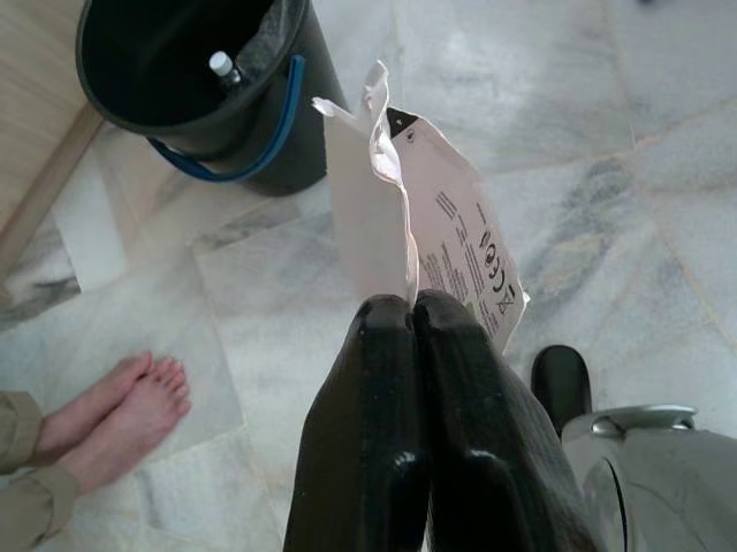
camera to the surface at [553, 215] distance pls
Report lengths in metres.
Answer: Approximately 0.676 m
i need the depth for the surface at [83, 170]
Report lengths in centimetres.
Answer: Approximately 92.6 cm
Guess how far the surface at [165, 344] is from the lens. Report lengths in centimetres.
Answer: Approximately 82.3 cm
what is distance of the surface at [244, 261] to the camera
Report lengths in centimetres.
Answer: Approximately 80.5 cm
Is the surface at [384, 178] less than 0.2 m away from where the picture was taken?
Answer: Yes
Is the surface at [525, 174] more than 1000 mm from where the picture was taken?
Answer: No
